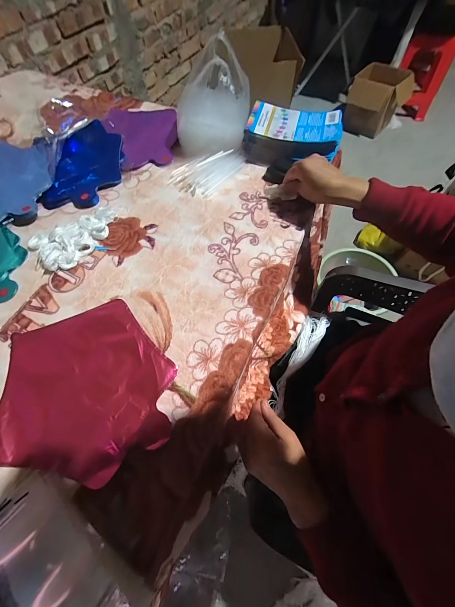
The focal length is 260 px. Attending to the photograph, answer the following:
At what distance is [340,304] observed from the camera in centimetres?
73.2

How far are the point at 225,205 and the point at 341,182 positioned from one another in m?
0.208

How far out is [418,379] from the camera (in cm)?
24.4

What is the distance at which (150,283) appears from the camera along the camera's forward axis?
0.427 meters

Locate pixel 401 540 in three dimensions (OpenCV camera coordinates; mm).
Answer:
(174, 237, 258)

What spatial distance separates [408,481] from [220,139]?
0.636 m

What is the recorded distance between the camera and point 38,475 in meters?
0.292

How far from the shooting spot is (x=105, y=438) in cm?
31.4

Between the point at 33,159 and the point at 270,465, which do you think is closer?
the point at 270,465

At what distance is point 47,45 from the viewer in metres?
0.842

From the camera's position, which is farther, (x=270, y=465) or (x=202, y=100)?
(x=202, y=100)

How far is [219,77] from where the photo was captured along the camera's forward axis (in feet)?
1.462

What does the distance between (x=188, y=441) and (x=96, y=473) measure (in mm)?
107

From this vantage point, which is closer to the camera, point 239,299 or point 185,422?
point 185,422

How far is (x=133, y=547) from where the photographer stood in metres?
0.271

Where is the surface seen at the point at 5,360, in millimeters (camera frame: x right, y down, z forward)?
(-318, 81, 369)

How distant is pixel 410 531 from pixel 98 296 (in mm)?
488

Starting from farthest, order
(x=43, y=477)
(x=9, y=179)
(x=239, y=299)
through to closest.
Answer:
(x=9, y=179)
(x=239, y=299)
(x=43, y=477)

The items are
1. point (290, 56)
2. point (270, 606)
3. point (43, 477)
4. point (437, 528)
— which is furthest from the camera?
point (290, 56)

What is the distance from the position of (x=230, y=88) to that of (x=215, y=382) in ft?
1.650

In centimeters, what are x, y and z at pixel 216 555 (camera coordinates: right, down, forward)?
(-3.8, 82.7, 84.8)

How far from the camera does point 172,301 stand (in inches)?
16.09

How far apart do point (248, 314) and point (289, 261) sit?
12.5 centimetres
